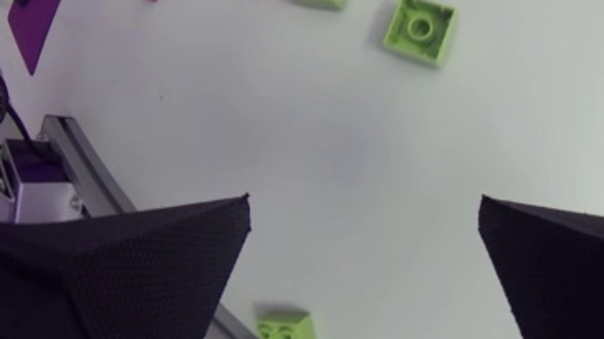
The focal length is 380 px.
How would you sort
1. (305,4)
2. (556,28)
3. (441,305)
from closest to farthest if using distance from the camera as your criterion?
1. (556,28)
2. (441,305)
3. (305,4)

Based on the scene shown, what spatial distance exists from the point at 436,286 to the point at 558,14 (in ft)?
0.571

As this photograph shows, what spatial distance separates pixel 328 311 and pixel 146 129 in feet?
0.668

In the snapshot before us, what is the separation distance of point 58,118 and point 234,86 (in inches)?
9.05

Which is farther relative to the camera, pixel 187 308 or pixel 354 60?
pixel 354 60

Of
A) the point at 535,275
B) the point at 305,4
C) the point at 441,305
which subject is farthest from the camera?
the point at 305,4

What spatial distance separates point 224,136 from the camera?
0.263 m

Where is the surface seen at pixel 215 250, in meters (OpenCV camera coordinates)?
(-0.022, 0.020, 0.091)

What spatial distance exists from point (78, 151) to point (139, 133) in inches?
3.20

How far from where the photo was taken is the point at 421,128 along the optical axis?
0.202 m

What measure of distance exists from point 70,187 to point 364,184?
258 millimetres

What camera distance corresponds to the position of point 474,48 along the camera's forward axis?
18.6 centimetres

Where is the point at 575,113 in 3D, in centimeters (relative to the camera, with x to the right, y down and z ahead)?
(14.6, -2.6, 16.3)

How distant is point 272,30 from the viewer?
243 millimetres

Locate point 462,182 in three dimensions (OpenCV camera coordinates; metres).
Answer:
(0.087, 0.009, 0.194)

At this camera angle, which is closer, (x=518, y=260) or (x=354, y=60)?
(x=518, y=260)

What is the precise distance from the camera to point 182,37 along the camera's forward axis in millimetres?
281

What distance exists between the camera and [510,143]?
181 millimetres

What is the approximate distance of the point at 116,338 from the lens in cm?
5.4

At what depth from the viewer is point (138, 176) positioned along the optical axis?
1.013 ft

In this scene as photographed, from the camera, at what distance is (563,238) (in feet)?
0.192

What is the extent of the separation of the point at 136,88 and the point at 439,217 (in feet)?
0.874
